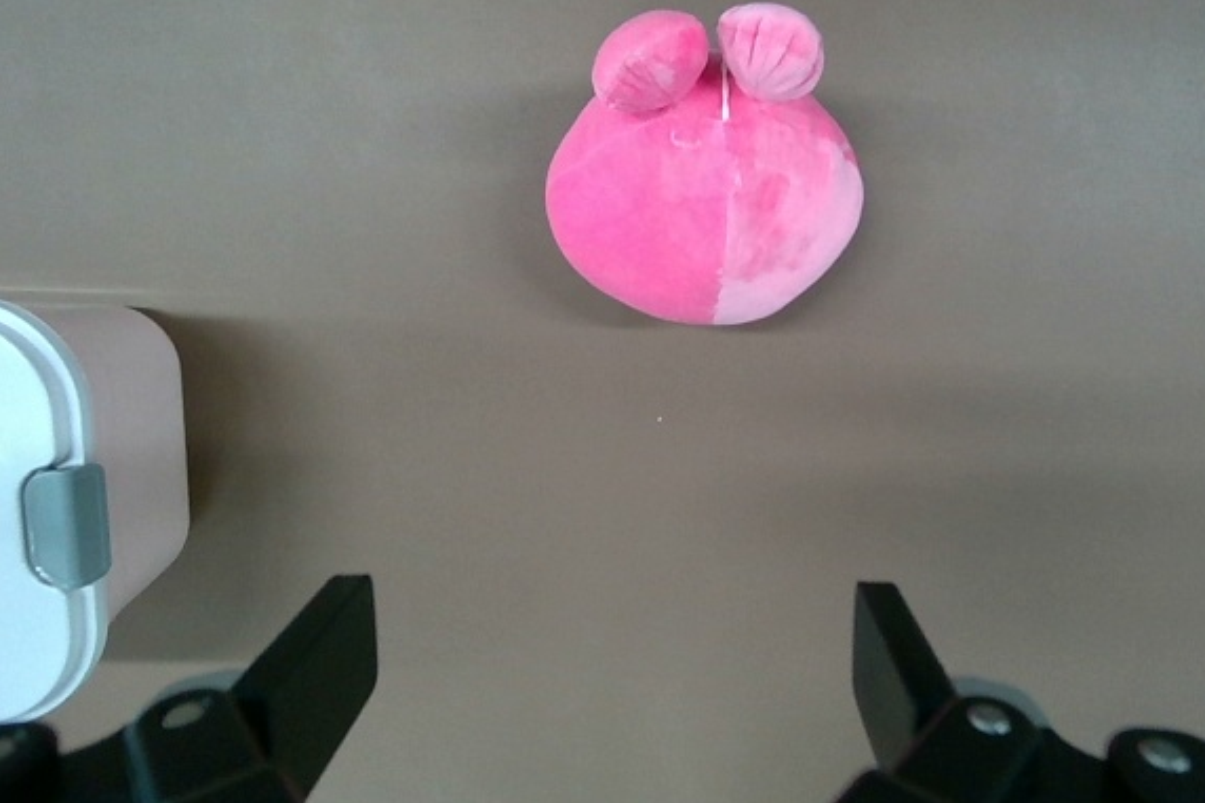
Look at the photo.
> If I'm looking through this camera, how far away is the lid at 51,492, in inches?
I'd estimate 16.4 in.
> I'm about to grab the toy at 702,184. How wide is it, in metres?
0.176 m
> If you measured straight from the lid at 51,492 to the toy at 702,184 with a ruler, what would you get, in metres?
About 0.371 m.
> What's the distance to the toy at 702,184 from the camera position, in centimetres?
Close to 42.1 cm.
